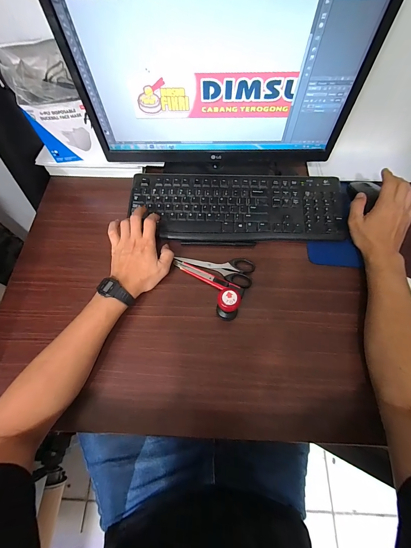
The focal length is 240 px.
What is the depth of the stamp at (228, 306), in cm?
39.6
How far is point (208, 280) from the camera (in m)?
0.448
